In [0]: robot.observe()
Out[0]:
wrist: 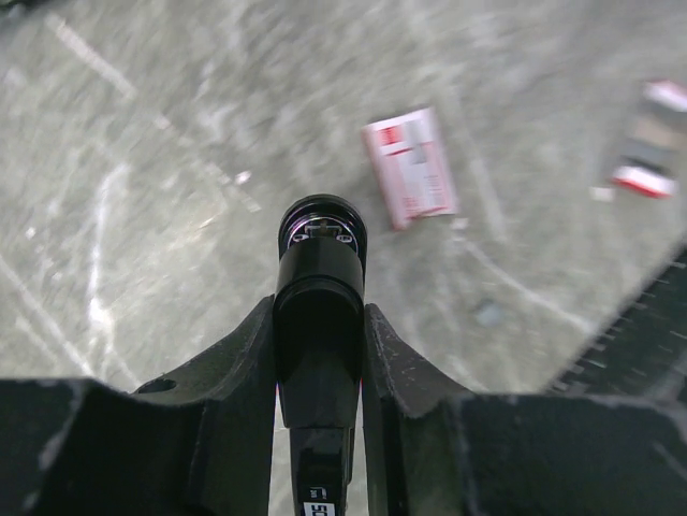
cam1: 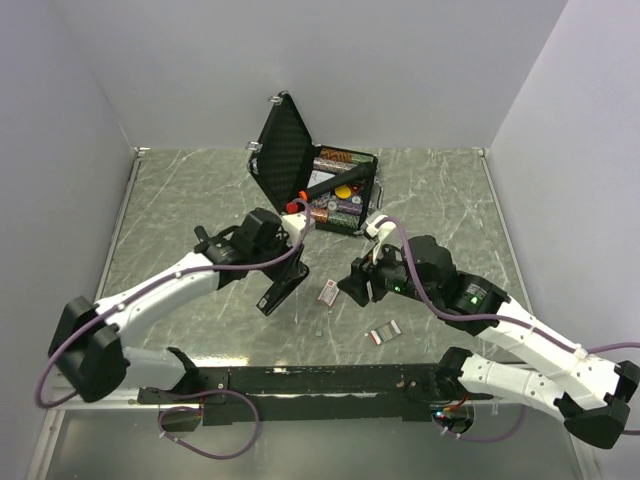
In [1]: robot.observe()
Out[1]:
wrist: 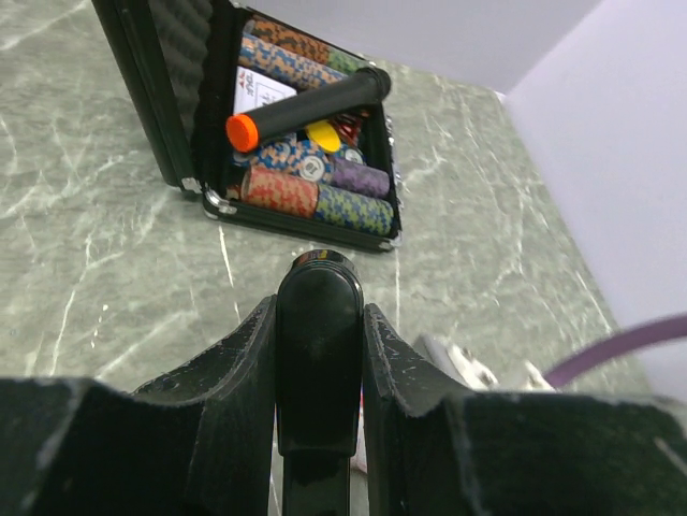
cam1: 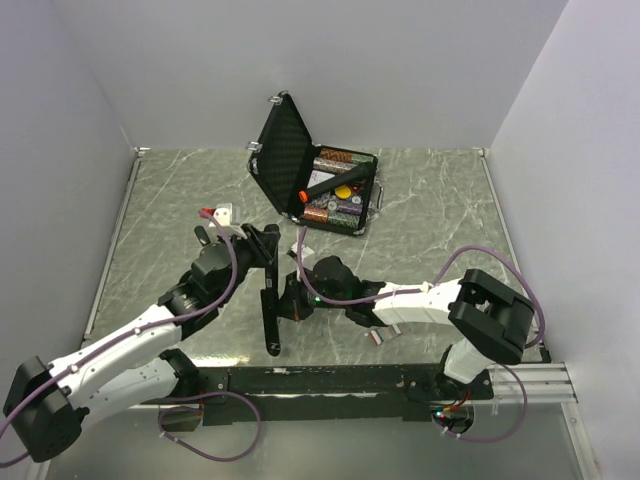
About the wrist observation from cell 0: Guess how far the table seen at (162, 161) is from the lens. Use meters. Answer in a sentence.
It's roughly 0.250 meters from the lens.
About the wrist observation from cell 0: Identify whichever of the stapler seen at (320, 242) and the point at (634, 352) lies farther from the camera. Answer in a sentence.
I think the point at (634, 352).
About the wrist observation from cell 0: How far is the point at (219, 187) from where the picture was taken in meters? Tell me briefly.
Estimated at 0.256 meters.
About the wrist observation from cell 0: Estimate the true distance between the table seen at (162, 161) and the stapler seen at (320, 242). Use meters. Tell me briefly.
0.160 meters
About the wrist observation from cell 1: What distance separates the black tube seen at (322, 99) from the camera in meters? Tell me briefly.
Approximately 0.447 meters.
